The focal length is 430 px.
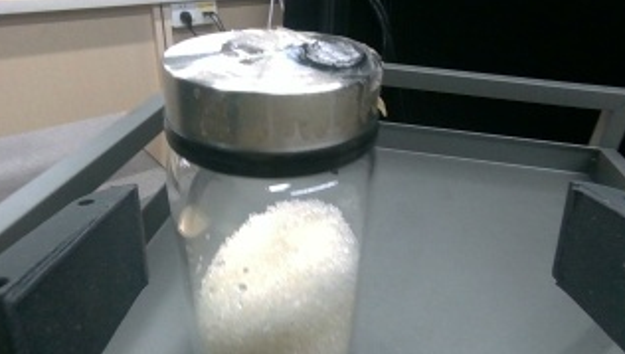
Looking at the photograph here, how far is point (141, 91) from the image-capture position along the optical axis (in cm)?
138.7

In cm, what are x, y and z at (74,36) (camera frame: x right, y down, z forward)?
(-68.2, -40.2, 121.2)

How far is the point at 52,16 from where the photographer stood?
1.161 meters

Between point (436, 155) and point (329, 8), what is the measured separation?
0.984 m

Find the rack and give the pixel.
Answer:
(489,224)

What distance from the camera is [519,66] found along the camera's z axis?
3.056ft

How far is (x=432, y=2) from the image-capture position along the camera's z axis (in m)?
1.050

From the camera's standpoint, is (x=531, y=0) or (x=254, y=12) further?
(x=254, y=12)

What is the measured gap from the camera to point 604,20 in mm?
789

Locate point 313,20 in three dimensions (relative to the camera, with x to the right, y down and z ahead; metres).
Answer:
(0.002, -0.439, 1.192)

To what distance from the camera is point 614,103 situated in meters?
0.217

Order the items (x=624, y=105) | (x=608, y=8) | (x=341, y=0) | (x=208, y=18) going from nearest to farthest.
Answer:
(x=624, y=105)
(x=608, y=8)
(x=341, y=0)
(x=208, y=18)

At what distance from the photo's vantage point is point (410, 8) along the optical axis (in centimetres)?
110.1

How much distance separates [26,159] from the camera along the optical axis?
5.450 ft

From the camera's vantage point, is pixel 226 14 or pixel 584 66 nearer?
pixel 584 66

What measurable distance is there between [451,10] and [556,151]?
890mm

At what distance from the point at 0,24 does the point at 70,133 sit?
83.8cm

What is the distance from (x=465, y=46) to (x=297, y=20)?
1.505 ft
